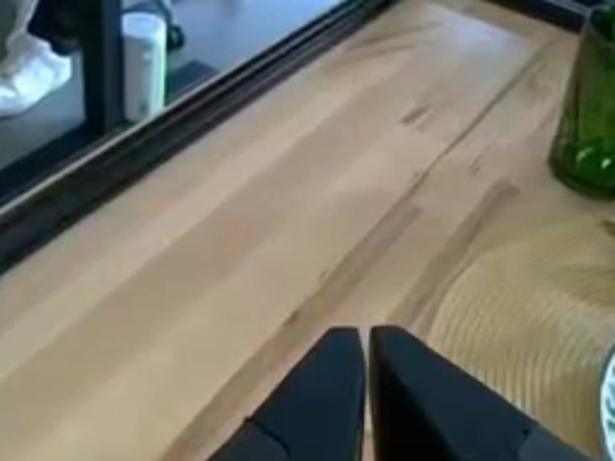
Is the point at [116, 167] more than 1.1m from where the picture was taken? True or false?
False.
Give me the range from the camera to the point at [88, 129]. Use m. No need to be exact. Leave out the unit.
1.66
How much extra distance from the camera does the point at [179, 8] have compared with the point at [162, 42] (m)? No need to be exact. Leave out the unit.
0.57
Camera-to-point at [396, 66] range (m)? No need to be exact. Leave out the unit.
0.64
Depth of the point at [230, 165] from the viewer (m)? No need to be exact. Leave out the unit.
0.51
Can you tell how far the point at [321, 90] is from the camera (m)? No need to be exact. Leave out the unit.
0.60
